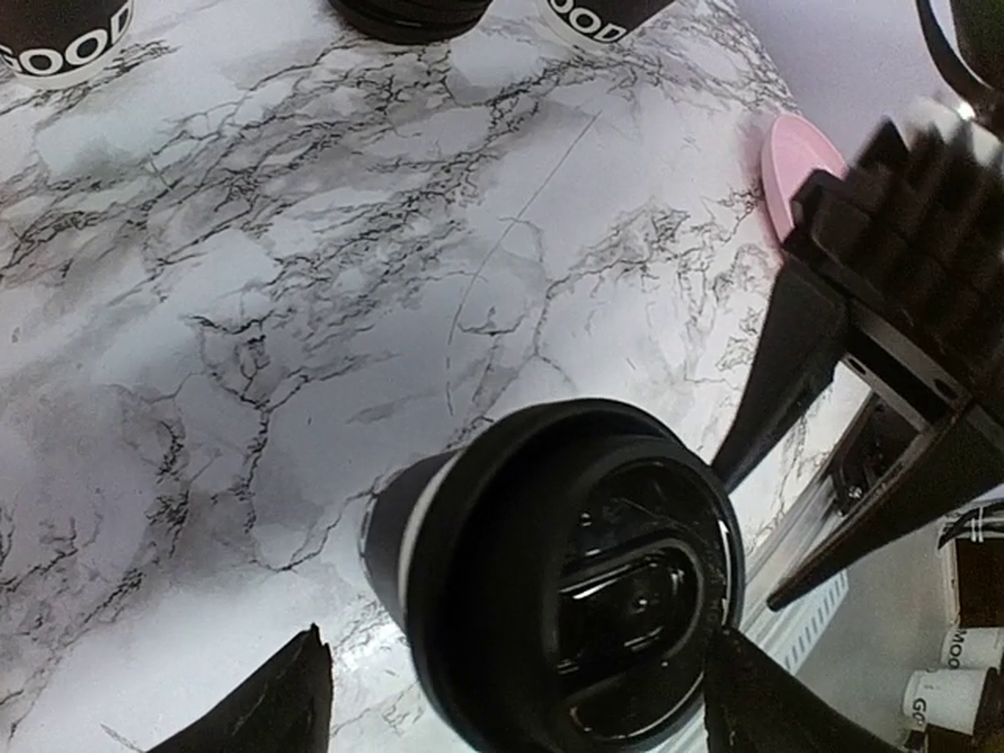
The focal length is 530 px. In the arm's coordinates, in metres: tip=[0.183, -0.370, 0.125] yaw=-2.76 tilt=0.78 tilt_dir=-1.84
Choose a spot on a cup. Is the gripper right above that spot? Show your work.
Cup: pixel (590, 24)
Where the gripper would land: (517, 663)
Gap right in the picture ≈ 0.110 m
Gap up in the picture ≈ 0.302 m
Picture right, in the arm's axes = (cos(yaw), sin(yaw)) = (cos(-2.76), sin(-2.76)) = (-0.928, -0.372)
Picture up, in the arm's axes = (-sin(yaw), cos(yaw)) = (0.372, -0.928)
Move = gap right × picture right + gap up × picture up = 0.110 × (-0.928, -0.372) + 0.302 × (0.372, -0.928) = (0.010, -0.321) m
Goal = tip + move = (0.183, -0.370) + (0.010, -0.321) = (0.193, -0.691) m
Length of the move = √(0.010² + (-0.321)²) = 0.321 m
Lined up (within 0.02 m)? 0.321 ≥ 0.02, so no
